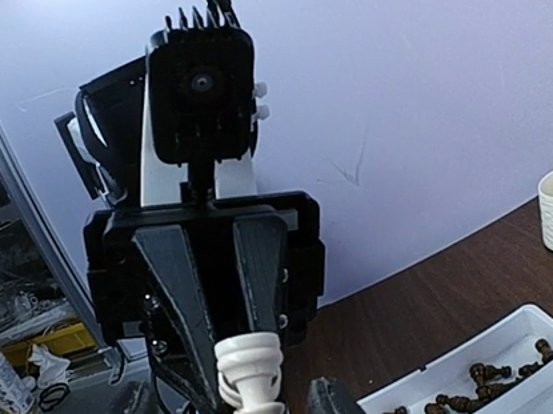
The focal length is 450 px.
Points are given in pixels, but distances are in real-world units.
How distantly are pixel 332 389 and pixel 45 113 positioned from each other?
0.675 m

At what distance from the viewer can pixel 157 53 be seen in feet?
0.424

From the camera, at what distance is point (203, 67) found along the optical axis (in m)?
0.136

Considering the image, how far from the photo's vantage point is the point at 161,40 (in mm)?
129

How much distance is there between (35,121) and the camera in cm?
62.8

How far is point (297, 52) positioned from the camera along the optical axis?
0.642m

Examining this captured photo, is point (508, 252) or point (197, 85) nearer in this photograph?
point (197, 85)

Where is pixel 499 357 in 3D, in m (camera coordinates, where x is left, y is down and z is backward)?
(-0.240, 0.164, -0.432)

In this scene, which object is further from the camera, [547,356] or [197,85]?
[547,356]

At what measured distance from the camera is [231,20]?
0.460 feet

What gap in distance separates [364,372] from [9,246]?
708 mm

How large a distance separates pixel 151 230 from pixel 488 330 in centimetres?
39.9

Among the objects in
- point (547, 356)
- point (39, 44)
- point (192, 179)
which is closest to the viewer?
point (192, 179)

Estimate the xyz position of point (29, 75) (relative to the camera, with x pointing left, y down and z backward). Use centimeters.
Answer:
(38.1, -20.0, -60.6)

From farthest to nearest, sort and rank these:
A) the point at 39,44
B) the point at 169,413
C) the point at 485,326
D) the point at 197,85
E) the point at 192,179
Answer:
the point at 39,44 → the point at 169,413 → the point at 485,326 → the point at 192,179 → the point at 197,85

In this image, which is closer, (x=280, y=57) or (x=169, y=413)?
(x=169, y=413)

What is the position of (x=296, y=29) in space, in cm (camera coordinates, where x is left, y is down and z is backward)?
(-3.3, -25.9, -63.2)

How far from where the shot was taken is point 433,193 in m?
0.724

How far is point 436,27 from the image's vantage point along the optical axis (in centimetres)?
65.0

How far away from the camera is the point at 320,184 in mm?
703

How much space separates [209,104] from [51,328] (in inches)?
32.43

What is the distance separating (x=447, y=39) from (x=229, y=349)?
69.0 centimetres

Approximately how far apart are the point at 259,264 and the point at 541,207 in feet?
1.720
